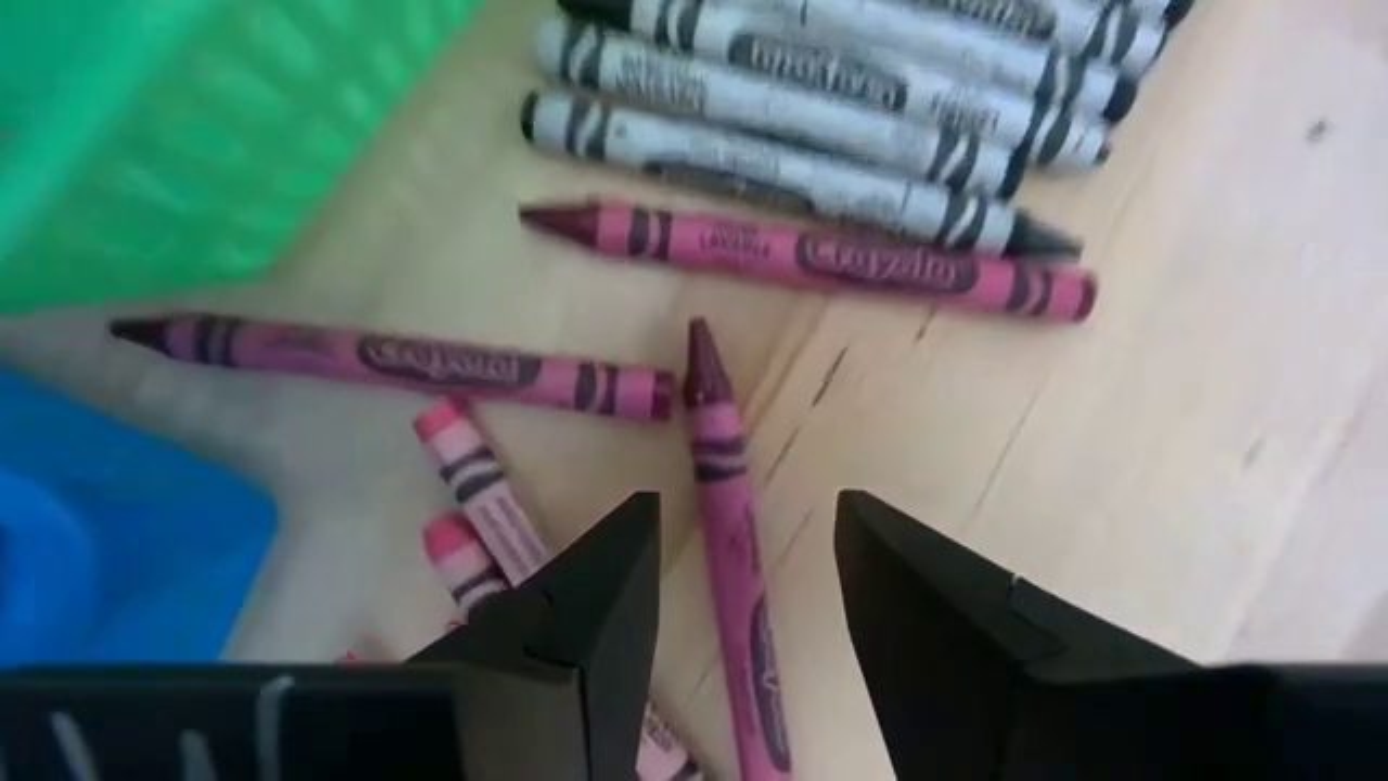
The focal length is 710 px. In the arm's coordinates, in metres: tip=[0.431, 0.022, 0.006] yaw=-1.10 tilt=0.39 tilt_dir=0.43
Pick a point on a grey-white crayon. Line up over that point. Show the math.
Grey-white crayon: pixel (1100, 31)
Where the gripper would land: (753, 512)
Offset right in the image ≈ 0.055 m
Offset up in the image ≈ 0.077 m
Image right, in the arm's axes = (cos(yaw), sin(yaw)) = (cos(-1.10), sin(-1.10)) = (0.454, -0.891)
Image up, in the arm's axes = (-sin(yaw), cos(yaw)) = (0.891, 0.454)
Move = offset right * image right + offset up * image up = 0.055 * (0.454, -0.891) + 0.077 * (0.891, 0.454) = (0.094, -0.014) m
Target = tip + move = (0.431, 0.022) + (0.094, -0.014) = (0.525, 0.008) m
Length of the move = sqrt(0.094^2 + (-0.014)^2) = 0.095 m
Already lined up (within 0.02 m)? 0.095 >= 0.02, so no
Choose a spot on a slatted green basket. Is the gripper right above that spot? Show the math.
Slatted green basket: pixel (196, 109)
Where the gripper would land: (753, 512)
Offset right in the image ≈ -0.062 m
Offset up in the image ≈ 0.047 m
Image right, in the arm's axes = (cos(yaw), sin(yaw)) = (cos(-1.10), sin(-1.10)) = (0.454, -0.891)
Image up, in the arm's axes = (-sin(yaw), cos(yaw)) = (0.891, 0.454)
Move = offset right * image right + offset up * image up = -0.062 * (0.454, -0.891) + 0.047 * (0.891, 0.454) = (0.014, 0.077) m
Target = tip + move = (0.431, 0.022) + (0.014, 0.077) = (0.445, 0.099) m
Length of the move = sqrt(0.014^2 + 0.077^2) = 0.078 m
Lined up (within 0.02 m)? 0.078 >= 0.02, so no
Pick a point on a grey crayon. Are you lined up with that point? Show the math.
Grey crayon: pixel (603, 61)
Where the gripper would land: (753, 512)
Offset right in the image ≈ -0.024 m
Offset up in the image ≈ 0.072 m
Image right, in the arm's axes = (cos(yaw), sin(yaw)) = (cos(-1.10), sin(-1.10)) = (0.454, -0.891)
Image up, in the arm's axes = (-sin(yaw), cos(yaw)) = (0.891, 0.454)
Move = offset right * image right + offset up * image up = -0.024 * (0.454, -0.891) + 0.072 * (0.891, 0.454) = (0.053, 0.054) m
Target = tip + move = (0.431, 0.022) + (0.053, 0.054) = (0.484, 0.076) m
Length of the move = sqrt(0.053^2 + 0.054^2) = 0.076 m
Lined up (within 0.02 m)? 0.076 >= 0.02, so no
